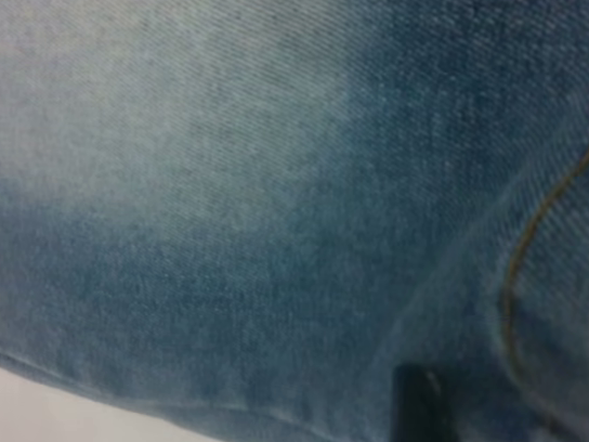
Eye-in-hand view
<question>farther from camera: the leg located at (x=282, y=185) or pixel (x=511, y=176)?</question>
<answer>the leg located at (x=282, y=185)</answer>
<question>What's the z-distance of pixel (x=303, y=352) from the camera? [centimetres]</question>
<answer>15.8 centimetres</answer>
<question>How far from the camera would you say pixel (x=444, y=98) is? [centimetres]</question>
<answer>11.9 centimetres</answer>
